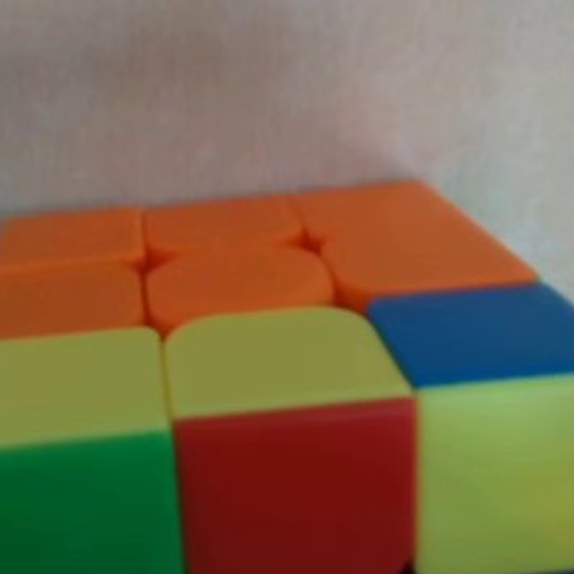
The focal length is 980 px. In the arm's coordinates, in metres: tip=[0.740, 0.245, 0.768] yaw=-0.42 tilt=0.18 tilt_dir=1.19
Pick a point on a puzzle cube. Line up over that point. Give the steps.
Puzzle cube: at (275, 449)
Spot straight below the gripper: (229, 501)
Gap right in the picture ≈ 0.003 m
Gap up in the picture ≈ 0.022 m
Picture right, in the arm's axes = (cos(yaw), sin(yaw)) = (cos(-0.42), sin(-0.42)) = (0.913, -0.408)
Picture up, in the arm's axes = (-sin(yaw), cos(yaw)) = (0.408, 0.913)
Move = gap right × picture right + gap up × picture up = 0.003 × (0.913, -0.408) + 0.022 × (0.408, 0.913) = (0.012, 0.019) m
New position = tip + move = (0.740, 0.245) + (0.012, 0.019) = (0.752, 0.264) m
Length of the move = √(0.012² + 0.019²) = 0.022 m
Lined up before the move (within 0.02 m)? 0.022 ≥ 0.02, so no
